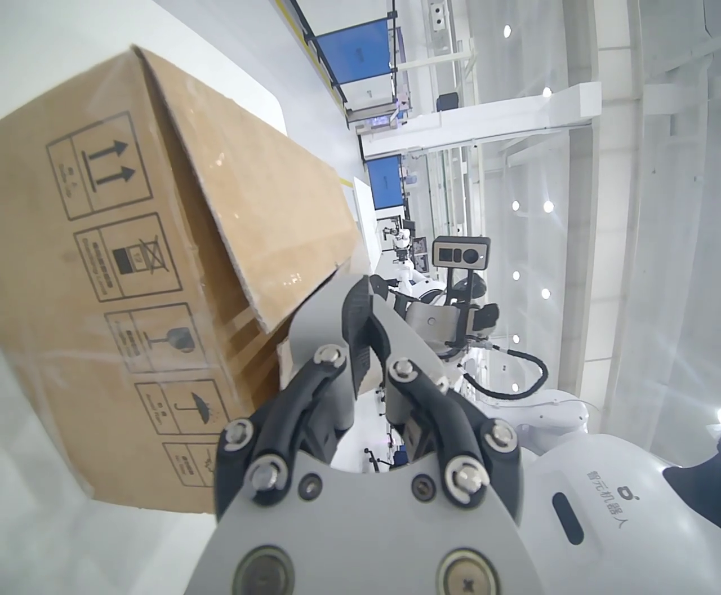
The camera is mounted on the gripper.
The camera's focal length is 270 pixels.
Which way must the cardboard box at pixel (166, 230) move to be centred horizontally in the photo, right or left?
right
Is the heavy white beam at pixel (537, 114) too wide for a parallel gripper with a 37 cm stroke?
yep
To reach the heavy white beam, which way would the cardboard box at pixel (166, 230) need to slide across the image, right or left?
right
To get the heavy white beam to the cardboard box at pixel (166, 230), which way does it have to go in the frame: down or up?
down
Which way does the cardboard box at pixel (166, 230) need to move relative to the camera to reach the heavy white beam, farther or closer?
farther
